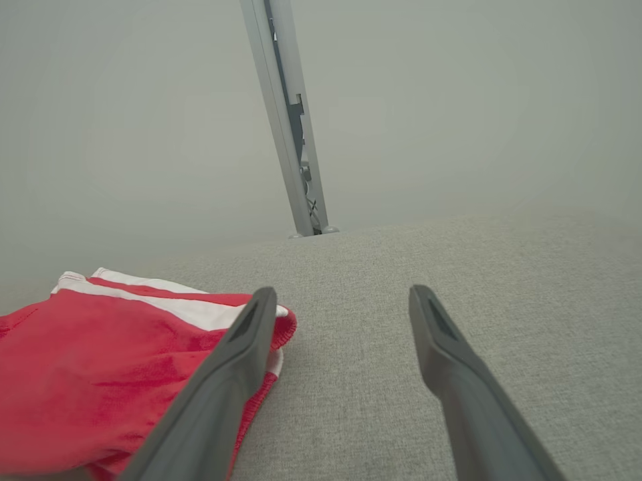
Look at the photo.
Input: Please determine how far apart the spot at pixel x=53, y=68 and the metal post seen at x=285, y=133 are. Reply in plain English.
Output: The distance is about 403mm.
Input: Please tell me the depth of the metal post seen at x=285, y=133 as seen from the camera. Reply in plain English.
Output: Depth: 640mm.
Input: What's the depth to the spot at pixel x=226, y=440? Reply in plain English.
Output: That's 68mm.
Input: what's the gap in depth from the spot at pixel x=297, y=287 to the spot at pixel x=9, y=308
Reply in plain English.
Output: The spot at pixel x=9, y=308 is 65mm farther back.
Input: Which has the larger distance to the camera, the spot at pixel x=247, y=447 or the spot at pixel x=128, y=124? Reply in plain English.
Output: The spot at pixel x=128, y=124, I'd say.
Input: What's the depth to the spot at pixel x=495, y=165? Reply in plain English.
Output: Depth: 651mm.
